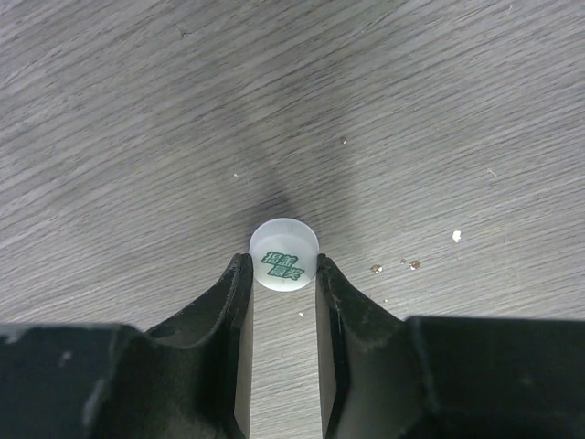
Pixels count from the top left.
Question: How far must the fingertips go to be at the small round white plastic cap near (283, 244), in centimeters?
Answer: 1.0 centimeters

